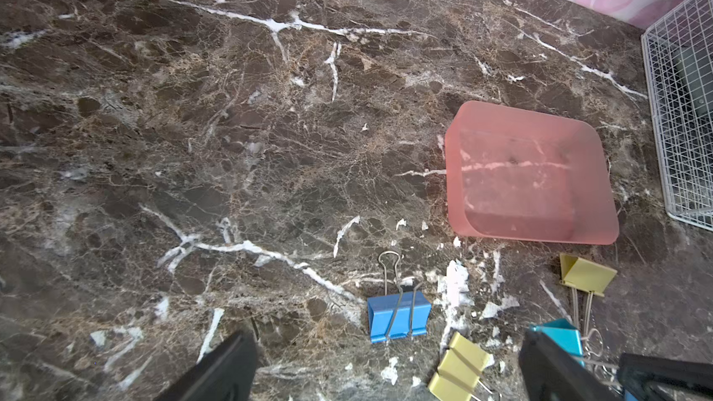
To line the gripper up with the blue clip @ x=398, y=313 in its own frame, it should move 1 cm right and 11 cm down.
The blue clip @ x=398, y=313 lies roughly 15 cm from the fingertips.
